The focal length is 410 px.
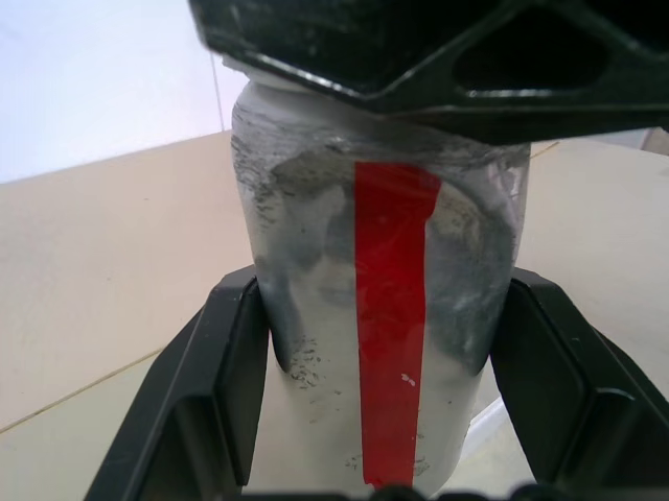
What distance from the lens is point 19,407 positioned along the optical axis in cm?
23.6

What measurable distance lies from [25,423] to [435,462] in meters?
0.242

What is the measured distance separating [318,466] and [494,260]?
2.54 inches

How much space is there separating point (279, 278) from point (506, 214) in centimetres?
3.9

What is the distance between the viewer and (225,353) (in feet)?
0.216

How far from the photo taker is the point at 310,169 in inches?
2.37

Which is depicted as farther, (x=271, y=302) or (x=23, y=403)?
(x=23, y=403)

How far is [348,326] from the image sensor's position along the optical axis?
72 mm

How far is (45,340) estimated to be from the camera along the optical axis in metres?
0.279

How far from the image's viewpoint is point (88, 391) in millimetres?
244

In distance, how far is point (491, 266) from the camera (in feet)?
0.221

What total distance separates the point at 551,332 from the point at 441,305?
1.8cm

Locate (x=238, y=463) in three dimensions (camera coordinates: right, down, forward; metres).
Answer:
(-0.016, 0.036, 0.068)

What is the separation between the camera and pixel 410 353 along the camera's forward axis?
74 mm

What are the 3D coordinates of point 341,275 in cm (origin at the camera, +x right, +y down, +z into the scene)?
(0.1, 0.4, 6.7)

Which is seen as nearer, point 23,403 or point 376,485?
point 376,485

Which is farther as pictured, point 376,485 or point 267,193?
point 376,485
